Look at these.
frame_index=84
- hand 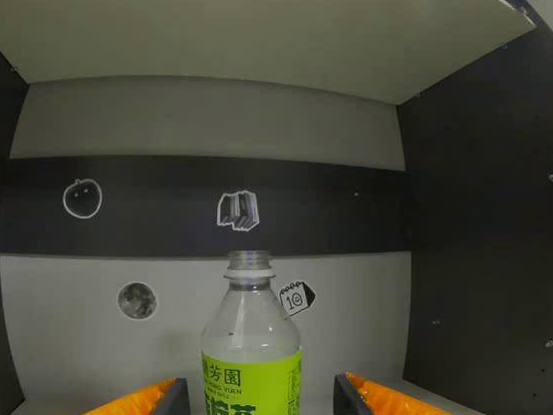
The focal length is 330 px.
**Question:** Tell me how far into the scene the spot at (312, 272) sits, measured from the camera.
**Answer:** Around 34.2 centimeters.

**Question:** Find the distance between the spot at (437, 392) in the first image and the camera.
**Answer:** Around 29.8 centimeters.

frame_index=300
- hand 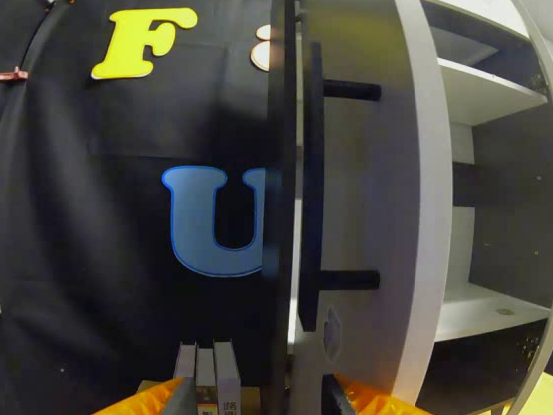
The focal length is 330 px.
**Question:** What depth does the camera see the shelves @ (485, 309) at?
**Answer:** Around 47.5 centimeters.

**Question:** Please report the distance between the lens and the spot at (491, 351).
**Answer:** Around 53.3 centimeters.

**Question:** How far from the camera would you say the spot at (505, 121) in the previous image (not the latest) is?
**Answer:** Around 24.6 centimeters.

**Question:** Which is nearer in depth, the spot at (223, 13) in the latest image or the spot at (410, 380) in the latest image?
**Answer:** The spot at (410, 380) in the latest image.

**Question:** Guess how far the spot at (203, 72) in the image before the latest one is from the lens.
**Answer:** Around 33.4 centimeters.

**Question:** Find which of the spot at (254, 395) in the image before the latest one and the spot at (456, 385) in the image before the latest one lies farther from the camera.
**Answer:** The spot at (456, 385) in the image before the latest one.

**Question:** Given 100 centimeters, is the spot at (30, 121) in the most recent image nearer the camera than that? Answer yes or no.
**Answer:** Yes.

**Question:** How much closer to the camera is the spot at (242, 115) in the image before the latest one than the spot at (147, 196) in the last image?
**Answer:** 41.6 centimeters.

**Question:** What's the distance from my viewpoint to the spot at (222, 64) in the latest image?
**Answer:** Around 81.7 centimeters.

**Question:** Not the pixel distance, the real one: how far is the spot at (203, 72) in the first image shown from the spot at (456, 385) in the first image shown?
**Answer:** Around 50.4 centimeters.

